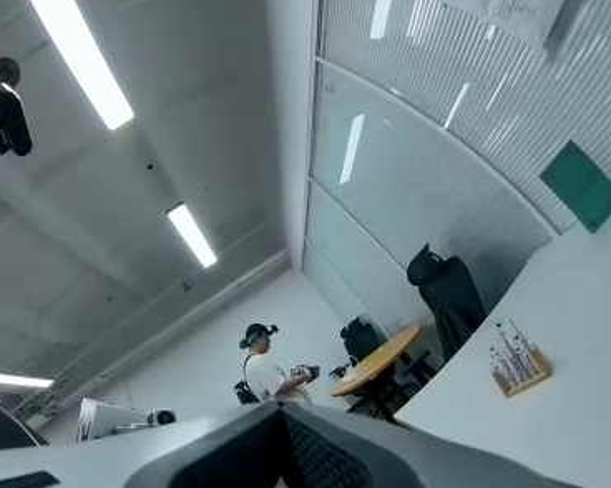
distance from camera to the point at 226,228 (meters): 4.17
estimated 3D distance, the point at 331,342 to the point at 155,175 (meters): 3.58
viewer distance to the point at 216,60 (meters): 2.27
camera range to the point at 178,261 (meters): 3.98
